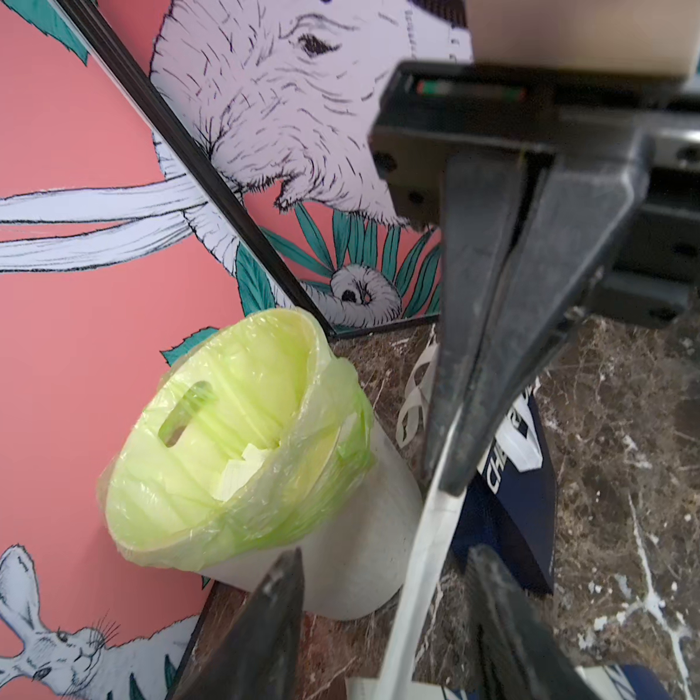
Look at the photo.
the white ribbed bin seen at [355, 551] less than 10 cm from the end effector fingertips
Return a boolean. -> false
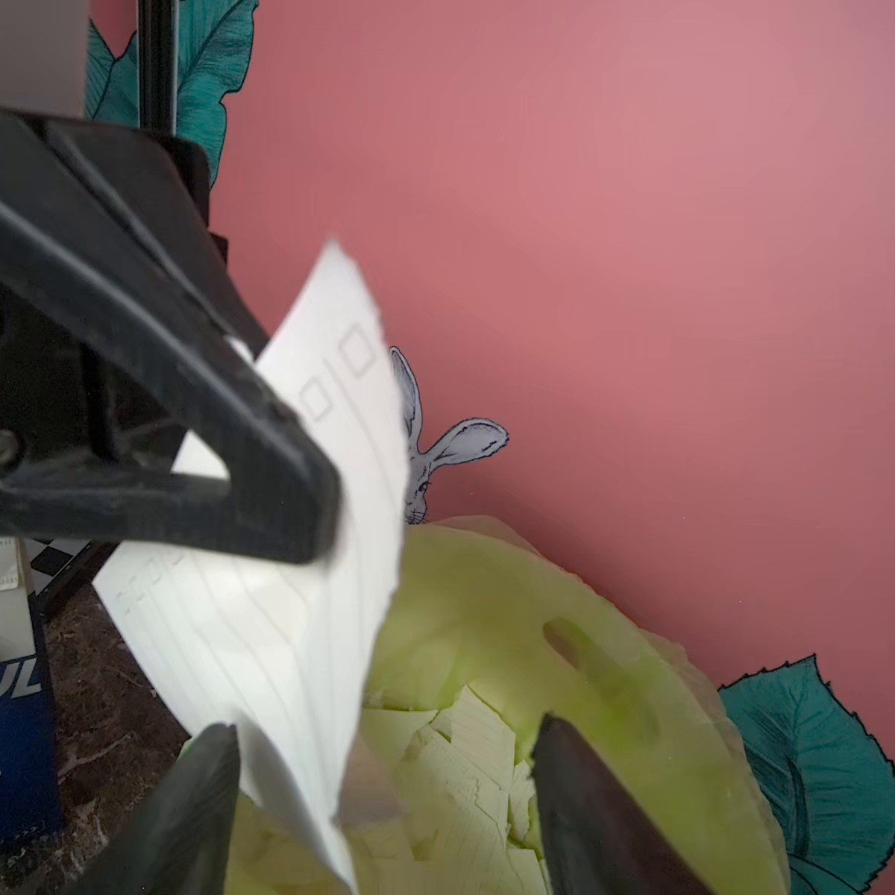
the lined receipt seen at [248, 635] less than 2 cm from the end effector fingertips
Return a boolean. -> false
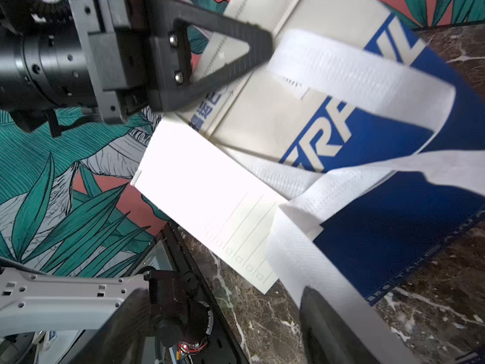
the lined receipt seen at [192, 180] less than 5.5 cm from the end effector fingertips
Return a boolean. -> false
